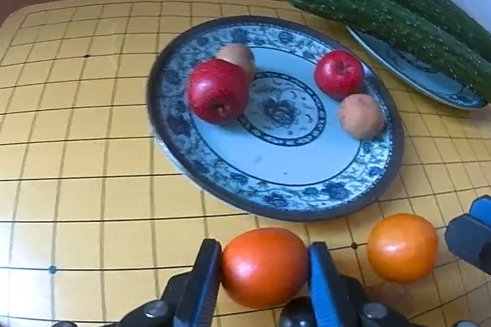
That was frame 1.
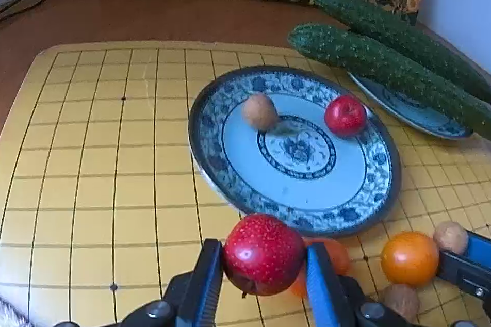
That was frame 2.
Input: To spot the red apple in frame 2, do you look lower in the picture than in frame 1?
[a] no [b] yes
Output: [b] yes
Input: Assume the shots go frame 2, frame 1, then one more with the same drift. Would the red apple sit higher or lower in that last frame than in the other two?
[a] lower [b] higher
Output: [b] higher
